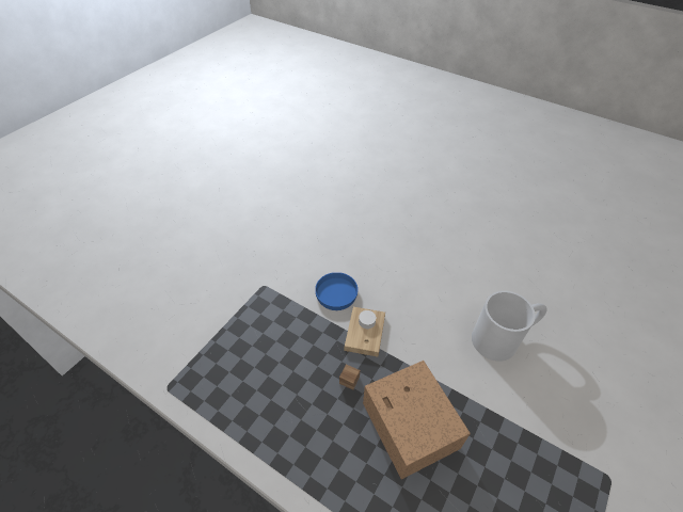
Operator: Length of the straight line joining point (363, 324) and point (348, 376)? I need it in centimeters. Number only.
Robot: 8.3
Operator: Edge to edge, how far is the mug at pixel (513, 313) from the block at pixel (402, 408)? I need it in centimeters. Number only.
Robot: 10.2
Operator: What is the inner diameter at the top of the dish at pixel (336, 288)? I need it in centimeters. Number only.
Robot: 6.5
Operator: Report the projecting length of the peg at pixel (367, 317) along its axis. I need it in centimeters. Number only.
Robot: 1.2
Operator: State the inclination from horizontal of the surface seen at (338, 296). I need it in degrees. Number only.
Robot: 0
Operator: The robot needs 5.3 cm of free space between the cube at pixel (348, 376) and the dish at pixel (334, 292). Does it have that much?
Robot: yes
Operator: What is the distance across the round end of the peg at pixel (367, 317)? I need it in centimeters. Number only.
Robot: 2.5
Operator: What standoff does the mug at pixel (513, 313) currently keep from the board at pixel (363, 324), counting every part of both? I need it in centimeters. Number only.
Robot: 13.2
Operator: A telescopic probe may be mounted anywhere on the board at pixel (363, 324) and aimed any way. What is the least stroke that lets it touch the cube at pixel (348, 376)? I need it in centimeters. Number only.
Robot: 3.1
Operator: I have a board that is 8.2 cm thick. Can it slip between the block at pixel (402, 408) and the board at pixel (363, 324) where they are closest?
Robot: no
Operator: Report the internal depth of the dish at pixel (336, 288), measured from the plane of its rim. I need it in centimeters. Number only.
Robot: 1.2
